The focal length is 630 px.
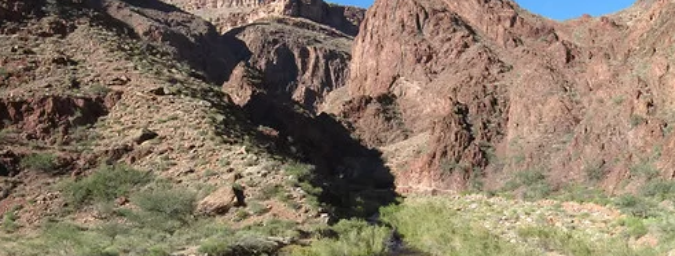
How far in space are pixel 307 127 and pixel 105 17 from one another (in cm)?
2122

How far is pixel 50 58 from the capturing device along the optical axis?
33783 millimetres

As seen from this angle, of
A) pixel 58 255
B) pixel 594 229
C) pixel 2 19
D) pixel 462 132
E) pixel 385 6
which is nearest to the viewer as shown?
pixel 58 255

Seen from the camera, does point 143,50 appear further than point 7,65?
Yes

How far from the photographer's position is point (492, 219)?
30234 mm

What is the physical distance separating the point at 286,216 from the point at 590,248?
37.5ft

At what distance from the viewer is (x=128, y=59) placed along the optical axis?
3553 centimetres

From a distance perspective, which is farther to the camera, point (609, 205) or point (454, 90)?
point (454, 90)

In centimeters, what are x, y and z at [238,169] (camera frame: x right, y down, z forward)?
(-418, 180, 2778)

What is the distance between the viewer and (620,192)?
31.0 metres

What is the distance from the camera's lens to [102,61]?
3477 cm

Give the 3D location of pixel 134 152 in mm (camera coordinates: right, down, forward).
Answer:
(-8768, 1043, 28696)

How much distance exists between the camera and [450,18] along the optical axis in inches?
2798

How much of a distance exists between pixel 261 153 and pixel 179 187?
505 centimetres

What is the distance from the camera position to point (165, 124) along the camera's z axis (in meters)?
30.0

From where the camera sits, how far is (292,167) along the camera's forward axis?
2952 cm

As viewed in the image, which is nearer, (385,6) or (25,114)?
(25,114)

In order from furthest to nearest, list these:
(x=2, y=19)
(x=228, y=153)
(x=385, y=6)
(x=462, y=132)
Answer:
(x=385, y=6)
(x=462, y=132)
(x=2, y=19)
(x=228, y=153)

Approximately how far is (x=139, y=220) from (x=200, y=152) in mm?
5866

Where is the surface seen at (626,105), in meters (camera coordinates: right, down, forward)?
(17.39, -1.37, 36.32)

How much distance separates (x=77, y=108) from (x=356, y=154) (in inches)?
1325

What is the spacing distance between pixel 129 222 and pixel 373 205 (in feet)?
63.0

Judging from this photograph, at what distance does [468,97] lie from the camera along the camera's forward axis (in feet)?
178
